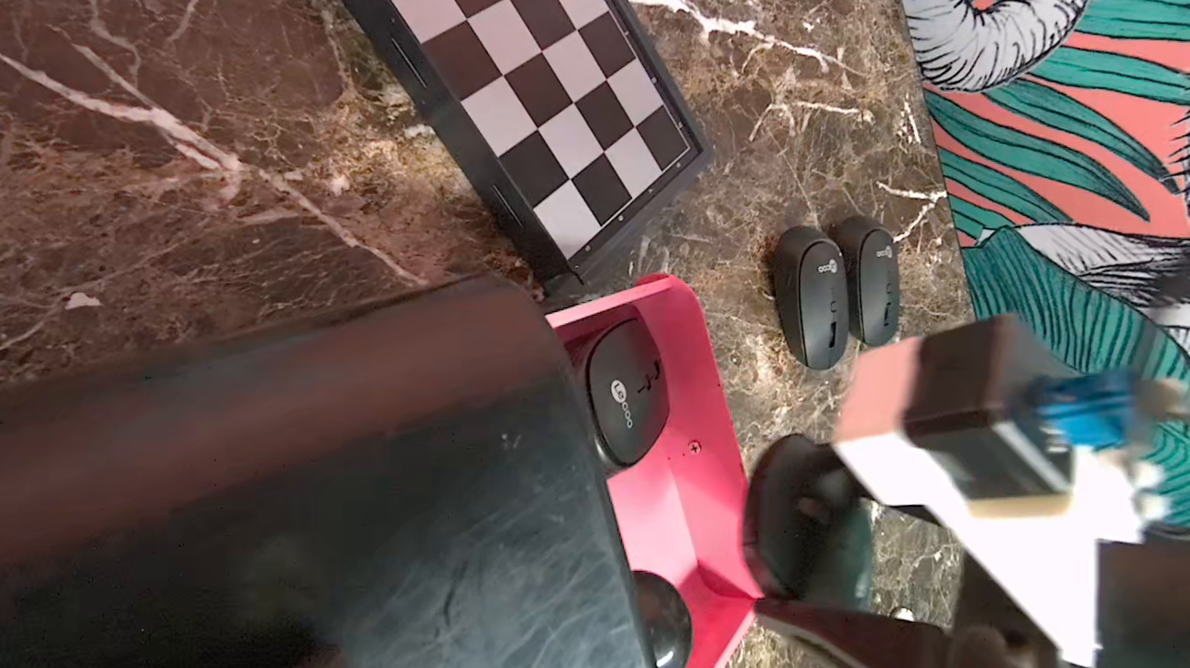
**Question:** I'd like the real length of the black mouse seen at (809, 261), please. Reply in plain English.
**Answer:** Estimated 96 mm.

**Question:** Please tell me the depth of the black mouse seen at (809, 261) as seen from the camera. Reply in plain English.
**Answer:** It's 424 mm away.

